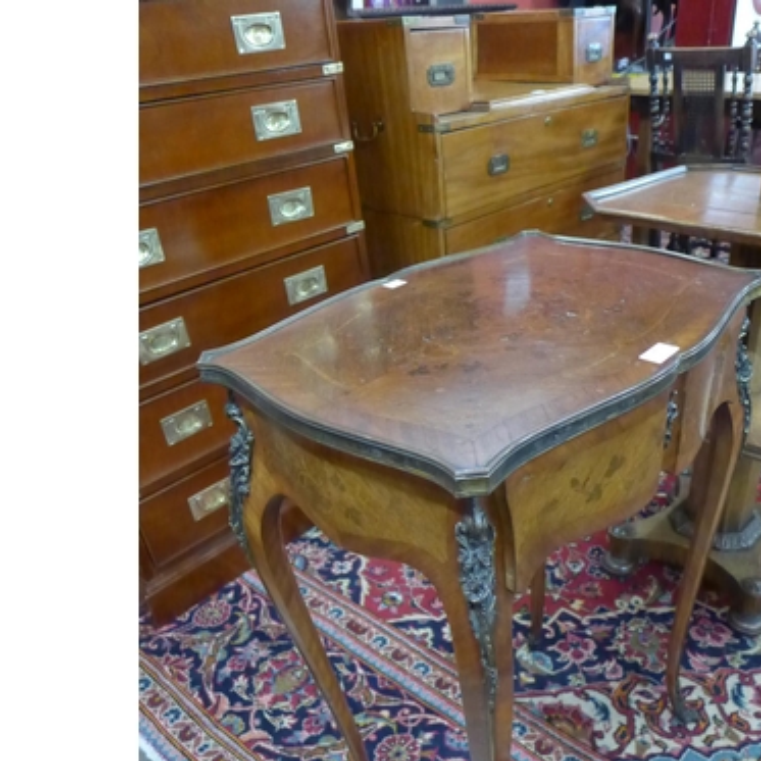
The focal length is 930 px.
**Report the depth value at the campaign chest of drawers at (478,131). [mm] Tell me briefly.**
The z-distance from the camera to the campaign chest of drawers at (478,131) is 2485 mm.

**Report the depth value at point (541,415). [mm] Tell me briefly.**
The z-distance from the camera to point (541,415) is 1231 mm.

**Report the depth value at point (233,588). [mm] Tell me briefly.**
The z-distance from the camera to point (233,588) is 2475 mm.

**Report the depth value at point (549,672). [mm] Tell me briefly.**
The z-distance from the camera to point (549,672) is 2133 mm.

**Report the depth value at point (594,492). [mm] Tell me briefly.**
The z-distance from the camera to point (594,492) is 1342 mm.

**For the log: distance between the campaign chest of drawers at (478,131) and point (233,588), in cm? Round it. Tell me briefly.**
The 3D distance between the campaign chest of drawers at (478,131) and point (233,588) comes to 138 cm.

